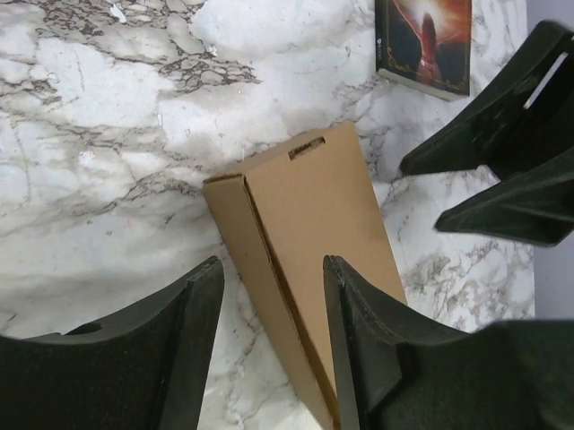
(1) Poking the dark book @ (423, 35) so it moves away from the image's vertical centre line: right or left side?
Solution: Left
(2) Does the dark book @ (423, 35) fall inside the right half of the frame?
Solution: Yes
